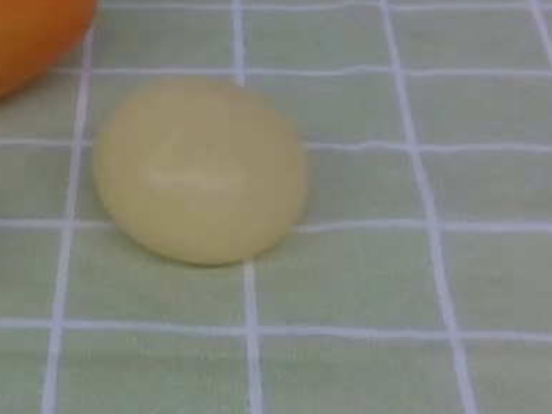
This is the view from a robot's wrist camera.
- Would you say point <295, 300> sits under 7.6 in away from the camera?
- no
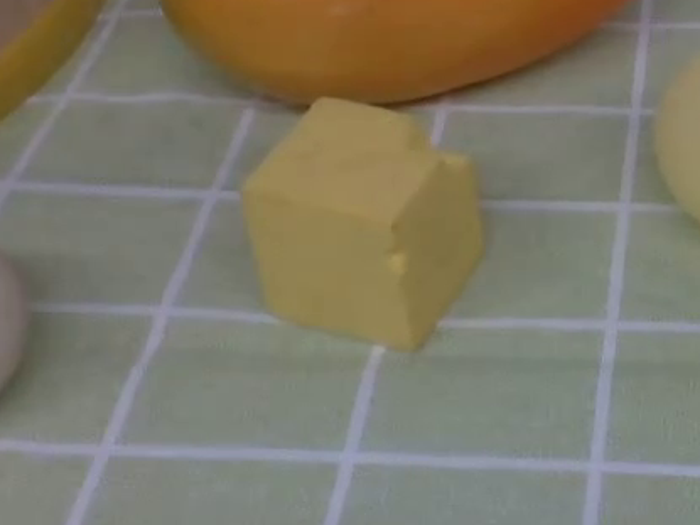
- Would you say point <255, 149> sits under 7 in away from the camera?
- no
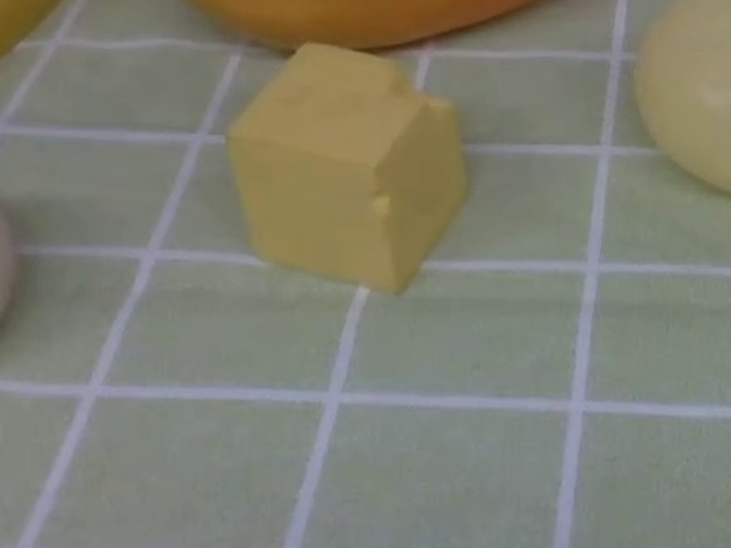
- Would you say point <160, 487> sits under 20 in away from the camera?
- yes
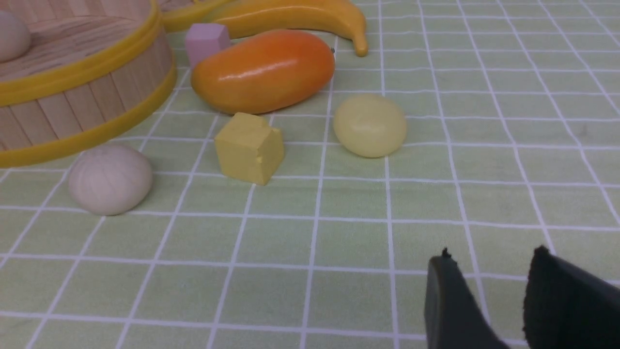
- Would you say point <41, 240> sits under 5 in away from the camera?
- no
